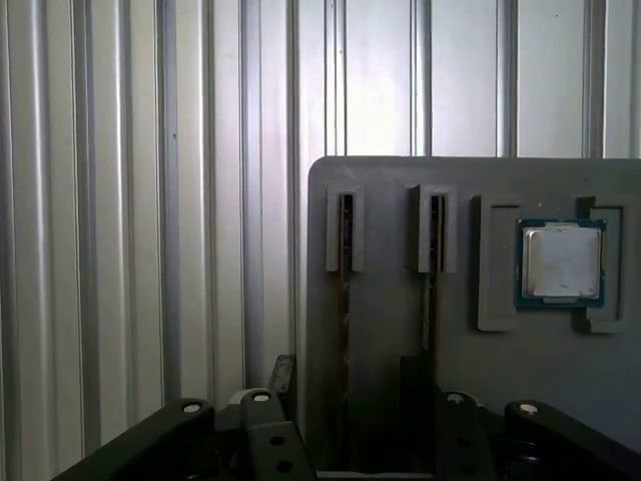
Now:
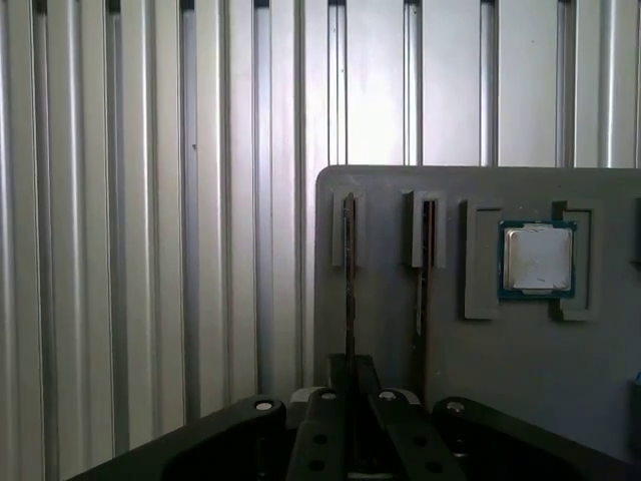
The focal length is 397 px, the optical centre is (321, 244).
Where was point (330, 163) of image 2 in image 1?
[326, 153]
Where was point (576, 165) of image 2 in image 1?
[605, 156]
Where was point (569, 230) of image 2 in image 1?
[597, 230]
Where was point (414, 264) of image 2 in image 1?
[420, 269]
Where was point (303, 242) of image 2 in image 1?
[296, 241]
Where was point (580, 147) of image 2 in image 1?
[608, 137]
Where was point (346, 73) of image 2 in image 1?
[344, 53]
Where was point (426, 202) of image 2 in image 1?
[434, 198]
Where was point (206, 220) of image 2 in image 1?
[187, 217]
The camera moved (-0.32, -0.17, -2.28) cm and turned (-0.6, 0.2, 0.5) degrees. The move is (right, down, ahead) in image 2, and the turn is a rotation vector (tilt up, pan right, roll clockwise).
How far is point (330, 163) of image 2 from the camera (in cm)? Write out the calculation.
Match in image 1: (326, 153)
Lens distortion: small
With the camera's turn undone = (326, 153) rotated by (0.6, -0.2, -0.5) degrees = (324, 149)
Parallax in y = 149 - 163 = -14 px
Pixels from centre = 149 - 244 = -95 px
Depth = (focal length * move down - pixels from centre * move ahead) / parallax = (397 * (-0.17) - (-95) * (-2.28)) / (-14) = (-67.49 - 216.6) / (-14) = -284.09 / (-14) = 20.3 cm
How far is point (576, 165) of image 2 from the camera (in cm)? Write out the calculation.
Match in image 1: (605, 156)
Lens distortion: small
With the camera's turn undone = (605, 156) rotated by (0.6, -0.2, -0.5) degrees = (603, 149)
Parallax in x = 603 - 576 = 27 px
Pixels from centre = 603 - 321 = 282 px
Depth = (focal length * move right - pixels from centre * move ahead) / parallax = (397 * (-0.32) - 282 * (-2.28)) / 27 = (-127.04 - (-642.96)) / 27 = 515.92 / 27 = 19.1 cm
